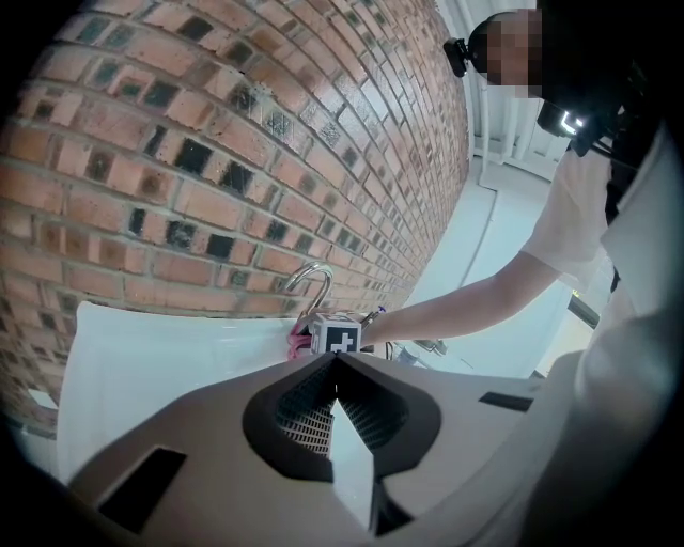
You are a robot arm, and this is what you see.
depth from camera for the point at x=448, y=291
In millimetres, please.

1329 millimetres

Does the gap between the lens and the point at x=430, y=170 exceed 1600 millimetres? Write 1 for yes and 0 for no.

0

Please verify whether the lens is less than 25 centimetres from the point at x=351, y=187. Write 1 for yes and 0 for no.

0

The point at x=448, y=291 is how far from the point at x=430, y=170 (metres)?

1.125 metres

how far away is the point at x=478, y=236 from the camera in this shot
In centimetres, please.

123.9 centimetres

